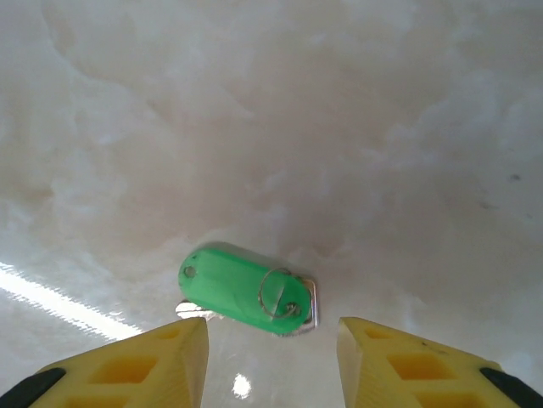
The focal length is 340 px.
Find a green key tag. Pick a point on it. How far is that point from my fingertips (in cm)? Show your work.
Where the fingertips would meet: at (273, 333), depth ≈ 9.3 cm
Green key tag: at (243, 286), depth ≈ 11.9 cm
Forward = object depth − fingertip depth = 11.9 − 9.3 = 2.6 cm
Right of the fingertips ≈ -1.1 cm
Down from the fingertips ≈ -0.8 cm
Straight-line distance = √(forward² + right² + down²) = √(2.6² + (-1.1)² + (-0.8)²) = 2.9 cm
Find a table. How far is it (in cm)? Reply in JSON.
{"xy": [339, 127], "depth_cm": 11.8}
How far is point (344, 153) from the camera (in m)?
0.119
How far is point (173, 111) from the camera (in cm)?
11.6
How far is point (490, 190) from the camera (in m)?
0.122
